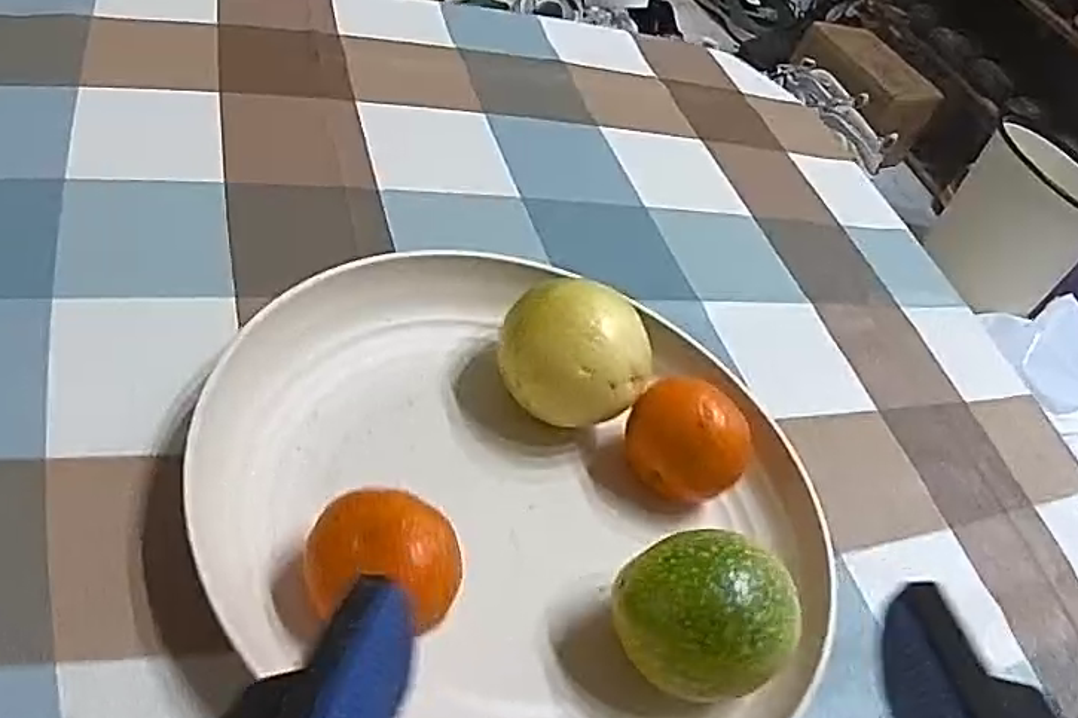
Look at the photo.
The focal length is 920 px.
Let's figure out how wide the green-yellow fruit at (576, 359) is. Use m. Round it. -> ~0.05 meters
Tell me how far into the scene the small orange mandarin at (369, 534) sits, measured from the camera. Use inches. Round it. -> ~8 inches
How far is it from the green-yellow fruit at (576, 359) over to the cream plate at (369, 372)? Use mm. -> ~67 millimeters
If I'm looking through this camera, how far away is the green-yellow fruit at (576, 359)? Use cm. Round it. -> ~28 centimeters
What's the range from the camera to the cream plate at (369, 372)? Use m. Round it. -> ~0.28 meters
